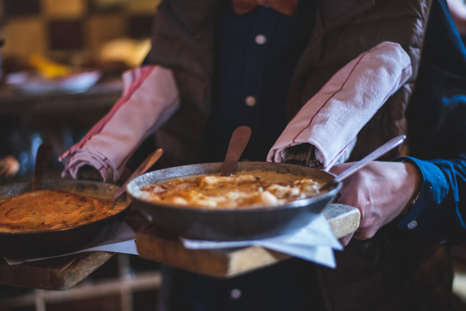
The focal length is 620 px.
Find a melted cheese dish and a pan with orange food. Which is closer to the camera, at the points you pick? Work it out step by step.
Melted cheese dish: at (233, 190), depth ≈ 85.0 cm
Pan with orange food: at (225, 214), depth ≈ 72.9 cm
Compare the depths: 72.9 < 85.0
Closer: pan with orange food
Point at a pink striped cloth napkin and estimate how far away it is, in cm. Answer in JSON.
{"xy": [345, 105], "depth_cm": 94.8}
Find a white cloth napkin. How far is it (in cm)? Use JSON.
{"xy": [290, 245], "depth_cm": 77.7}
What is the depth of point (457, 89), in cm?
114.4
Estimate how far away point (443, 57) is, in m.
1.152
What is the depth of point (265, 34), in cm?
120.3
